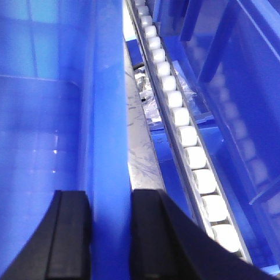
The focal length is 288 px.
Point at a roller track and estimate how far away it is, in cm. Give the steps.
Location: (182, 128)
Opposite edges: (169, 139), (198, 128)
Apparent size = √((198 - 169)² + (139 - 128)²) = 31 px
Physical size ≈ 4.5 cm
Depth = focal length · physical size / apparent size = 288 · 4.5 / 31 = 41.8 cm
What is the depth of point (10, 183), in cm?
27.5
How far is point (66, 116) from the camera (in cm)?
31.7
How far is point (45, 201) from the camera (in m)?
0.27
